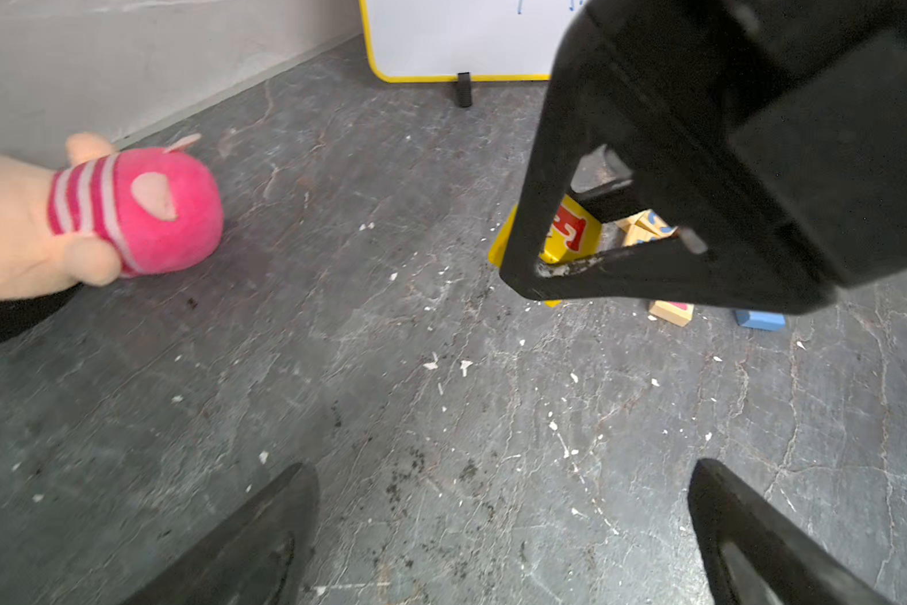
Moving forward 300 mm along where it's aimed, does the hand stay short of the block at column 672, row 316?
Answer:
no
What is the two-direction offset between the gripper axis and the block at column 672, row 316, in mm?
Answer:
135 mm right / 84 mm down
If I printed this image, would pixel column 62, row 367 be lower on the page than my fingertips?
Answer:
no
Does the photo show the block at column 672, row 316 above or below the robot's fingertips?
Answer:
above
